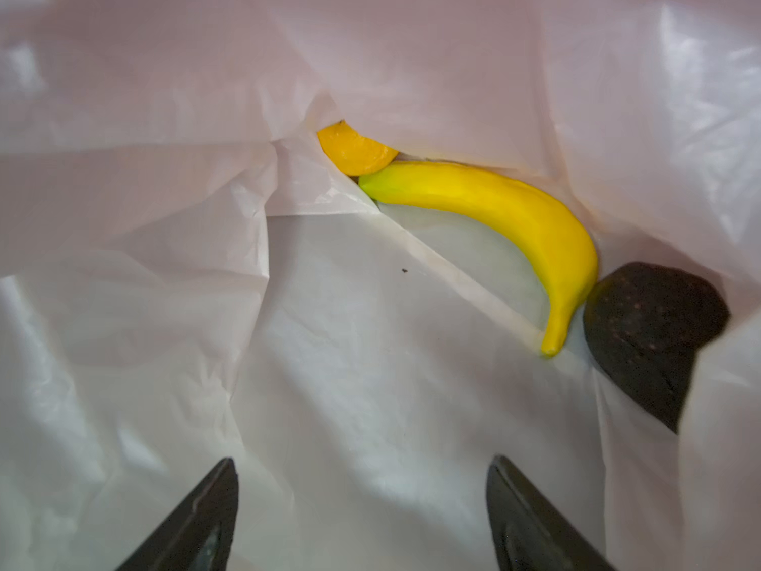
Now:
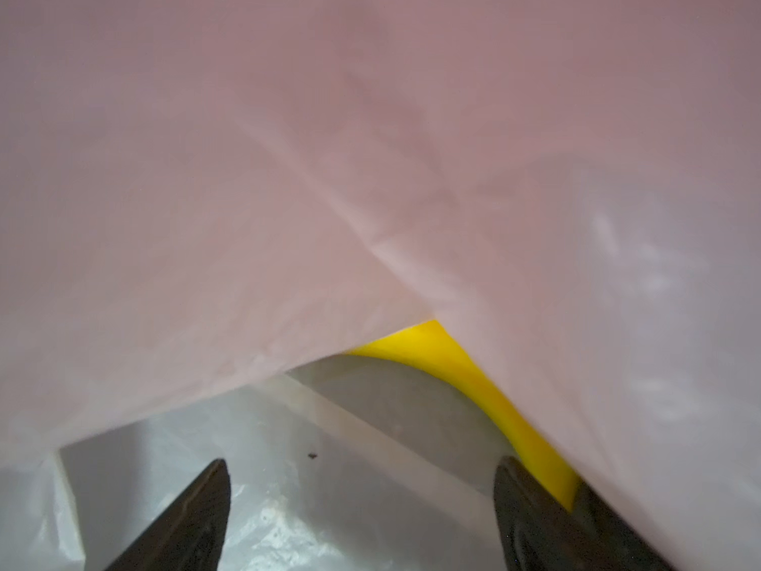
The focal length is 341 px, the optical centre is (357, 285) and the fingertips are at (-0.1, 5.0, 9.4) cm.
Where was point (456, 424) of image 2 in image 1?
[505, 268]
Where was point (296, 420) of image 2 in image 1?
[396, 248]
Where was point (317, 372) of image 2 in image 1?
[414, 222]
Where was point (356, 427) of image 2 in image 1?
[436, 258]
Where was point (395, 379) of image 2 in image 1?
[467, 235]
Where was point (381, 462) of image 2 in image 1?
[449, 282]
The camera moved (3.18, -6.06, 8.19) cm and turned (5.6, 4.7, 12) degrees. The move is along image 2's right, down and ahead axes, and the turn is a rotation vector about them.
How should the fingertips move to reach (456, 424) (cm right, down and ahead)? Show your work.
In image 1: (505, 268)
Lens distortion: small
With the camera's turn undone = (505, 268) rotated by (-5.6, -4.7, -12) degrees = (469, 275)
Disparity in y = 275 - 424 = -149 px
Pixels from centre = 275 - 285 = -10 px
Depth = (focal length * move down - pixels from centre * move ahead) / disparity = (341 * (-6.06) - (-10) * 8.19) / (-149) = (-2066.46 - (-81.9)) / (-149) = -1984.56 / (-149) = 13.3 cm
Right of the camera ≈ 3.9 cm
Down from the camera ≈ 5.1 cm
Offset = (right, down, depth) - fingertips = (3.9, 5.1, 13.3) - (-0.1, 5.0, 9.4) = (4.0, 0.1, 3.9) cm
Between the fingers? no
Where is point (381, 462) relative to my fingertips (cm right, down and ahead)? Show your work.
In image 1: (449, 282)
Lens distortion: small
With the camera's turn undone = (449, 282) rotated by (-5.6, -4.7, -12) degrees = (421, 299)
Disparity in y = 299 - 462 = -163 px
Pixels from centre = 299 - 285 = 14 px
Depth = (focal length * move down - pixels from centre * move ahead) / disparity = (341 * (-6.06) - 14 * 8.19) / (-163) = (-2066.46 - 114.66) / (-163) = -2181.12 / (-163) = 13.4 cm
Right of the camera ≈ 1.0 cm
Down from the camera ≈ 6.5 cm
Offset = (right, down, depth) - fingertips = (1.0, 6.5, 13.4) - (-0.1, 5.0, 9.4) = (1.1, 1.5, 4.0) cm
Between the fingers? no
